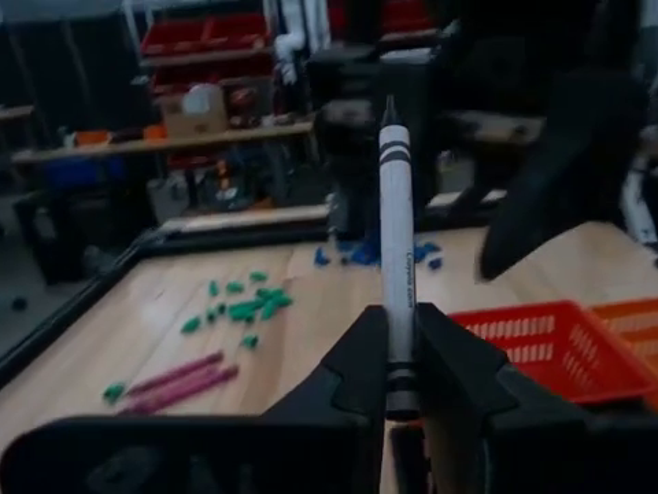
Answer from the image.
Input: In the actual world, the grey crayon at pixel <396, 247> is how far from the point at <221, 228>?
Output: Looks like 0.70 m.
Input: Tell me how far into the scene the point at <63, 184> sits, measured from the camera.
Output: 3.10 m from the camera.
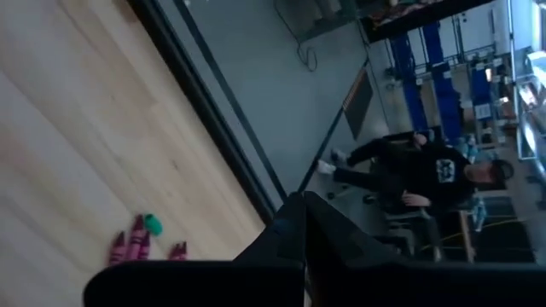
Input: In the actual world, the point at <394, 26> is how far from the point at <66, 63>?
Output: Looks like 4.31 m.
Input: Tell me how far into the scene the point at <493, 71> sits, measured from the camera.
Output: 3.65 m from the camera.
